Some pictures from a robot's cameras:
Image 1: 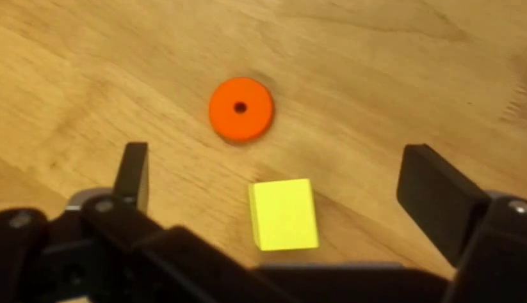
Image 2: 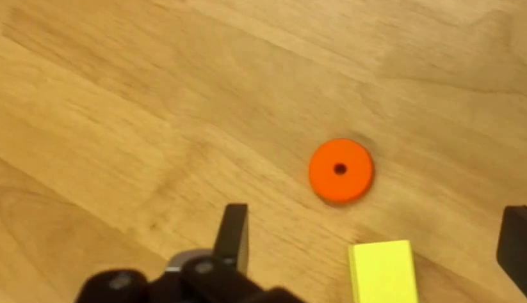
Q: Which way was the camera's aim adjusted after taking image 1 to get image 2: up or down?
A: up
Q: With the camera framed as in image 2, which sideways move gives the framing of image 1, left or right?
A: right
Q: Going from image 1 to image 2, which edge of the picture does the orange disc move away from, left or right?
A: left
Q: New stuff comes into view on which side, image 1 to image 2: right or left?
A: left
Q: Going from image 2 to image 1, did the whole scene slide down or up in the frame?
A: up
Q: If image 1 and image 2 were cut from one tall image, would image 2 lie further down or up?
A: up
